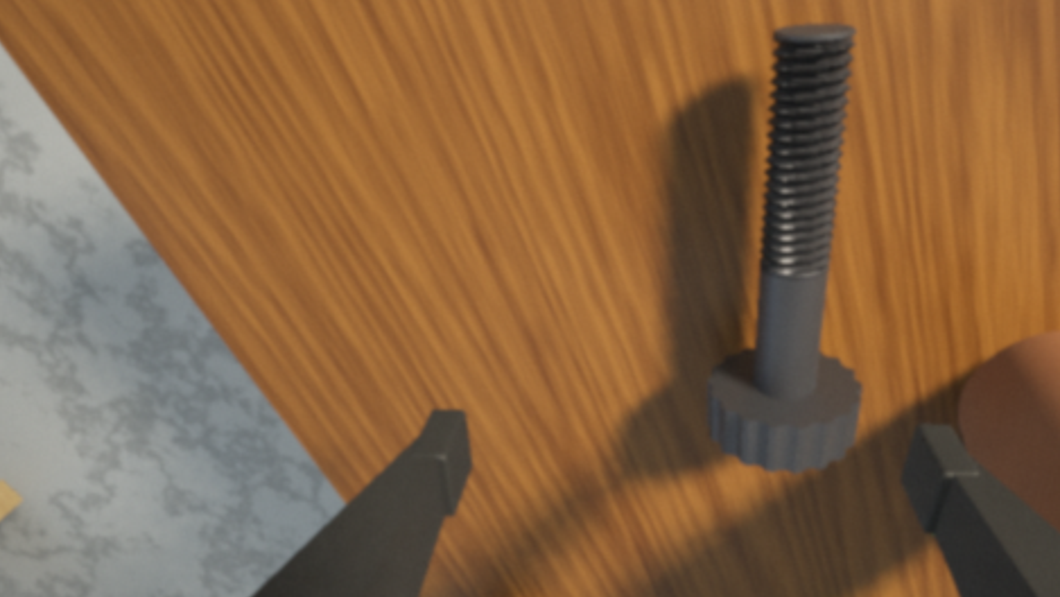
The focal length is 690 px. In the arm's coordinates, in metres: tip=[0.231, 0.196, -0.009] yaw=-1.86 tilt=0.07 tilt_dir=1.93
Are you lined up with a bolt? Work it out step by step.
Bolt: pixel (794, 272)
Where the gripper would land: (693, 277)
Offset right in the image ≈ 0.027 m
Offset up in the image ≈ 0.018 m
Image right, in the arm's axes = (cos(yaw), sin(yaw)) = (cos(-1.86), sin(-1.86)) = (-0.285, -0.958)
Image up, in the arm's axes = (-sin(yaw), cos(yaw)) = (0.958, -0.285)
Move = offset right × image right + offset up × image up = 0.027 × (-0.285, -0.958) + 0.018 × (0.958, -0.285) = (0.010, -0.031) m
Target = tip + move = (0.231, 0.196) + (0.010, -0.031) = (0.241, 0.165) m
Length of the move = √(0.010² + (-0.031)²) = 0.033 m
Lined up (within 0.02 m)? 0.033 ≥ 0.02, so no
